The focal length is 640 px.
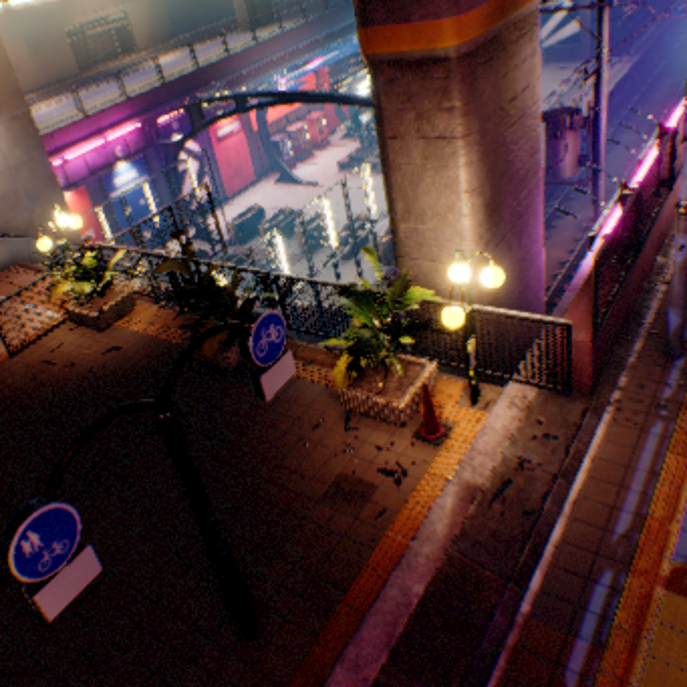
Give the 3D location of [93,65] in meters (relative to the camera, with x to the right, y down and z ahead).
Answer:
(-20.83, -23.14, 50.09)

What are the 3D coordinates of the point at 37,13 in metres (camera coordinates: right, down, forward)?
(-22.46, -24.20, 43.41)

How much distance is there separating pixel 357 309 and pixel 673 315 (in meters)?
4.35

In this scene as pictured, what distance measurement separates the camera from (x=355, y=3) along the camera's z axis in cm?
807

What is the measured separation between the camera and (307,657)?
672 centimetres

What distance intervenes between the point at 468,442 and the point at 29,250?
13547 mm

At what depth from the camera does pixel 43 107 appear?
127 feet

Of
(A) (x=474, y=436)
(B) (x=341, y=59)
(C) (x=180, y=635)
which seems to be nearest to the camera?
(C) (x=180, y=635)

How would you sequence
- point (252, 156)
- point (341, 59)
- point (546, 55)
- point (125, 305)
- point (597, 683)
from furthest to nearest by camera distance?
1. point (546, 55)
2. point (252, 156)
3. point (341, 59)
4. point (125, 305)
5. point (597, 683)

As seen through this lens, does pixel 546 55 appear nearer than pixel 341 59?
No

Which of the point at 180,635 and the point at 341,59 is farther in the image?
the point at 341,59

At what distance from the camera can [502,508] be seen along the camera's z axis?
7.92 m

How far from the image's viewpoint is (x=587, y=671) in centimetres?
650

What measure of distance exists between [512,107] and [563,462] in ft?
16.6

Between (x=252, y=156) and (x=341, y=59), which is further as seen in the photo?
(x=252, y=156)

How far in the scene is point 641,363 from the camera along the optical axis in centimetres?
984

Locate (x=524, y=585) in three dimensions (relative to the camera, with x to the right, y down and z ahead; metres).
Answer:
(1.87, 2.52, 7.28)

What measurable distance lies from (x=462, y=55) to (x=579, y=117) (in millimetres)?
8934

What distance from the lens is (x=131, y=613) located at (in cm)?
742

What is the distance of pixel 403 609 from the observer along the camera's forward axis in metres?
6.96

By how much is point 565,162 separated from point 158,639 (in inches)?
562

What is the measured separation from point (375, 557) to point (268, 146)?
30.7 meters

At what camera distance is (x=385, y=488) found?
8381 mm
